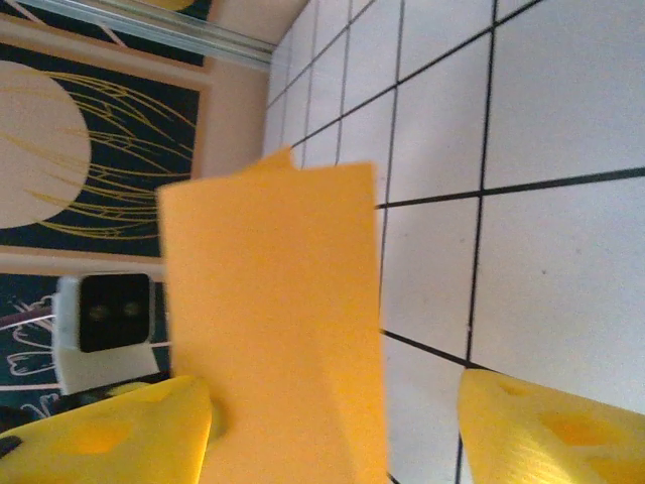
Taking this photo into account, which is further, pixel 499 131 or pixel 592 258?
pixel 499 131

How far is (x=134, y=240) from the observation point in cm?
67.9

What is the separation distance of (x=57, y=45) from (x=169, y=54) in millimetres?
168

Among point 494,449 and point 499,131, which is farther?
point 499,131

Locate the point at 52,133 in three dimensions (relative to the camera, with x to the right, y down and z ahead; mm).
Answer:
(-432, -181, 631)

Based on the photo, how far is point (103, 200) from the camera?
2.166ft

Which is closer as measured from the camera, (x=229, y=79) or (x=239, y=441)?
(x=239, y=441)

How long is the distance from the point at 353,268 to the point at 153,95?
673 millimetres

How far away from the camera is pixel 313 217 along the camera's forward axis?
15.9 cm

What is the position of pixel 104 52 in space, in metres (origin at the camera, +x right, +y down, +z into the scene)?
(-0.363, -0.322, 0.656)

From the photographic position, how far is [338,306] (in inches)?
6.09

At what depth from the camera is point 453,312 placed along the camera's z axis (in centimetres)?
24.6

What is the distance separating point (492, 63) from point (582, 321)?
0.507 ft

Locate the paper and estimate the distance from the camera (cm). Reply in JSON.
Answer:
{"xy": [270, 313], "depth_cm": 16.0}

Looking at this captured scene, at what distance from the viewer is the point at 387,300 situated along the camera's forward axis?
310 millimetres

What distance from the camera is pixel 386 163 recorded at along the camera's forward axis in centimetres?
32.9

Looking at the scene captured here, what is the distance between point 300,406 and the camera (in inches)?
6.05

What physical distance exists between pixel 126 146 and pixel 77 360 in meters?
0.561
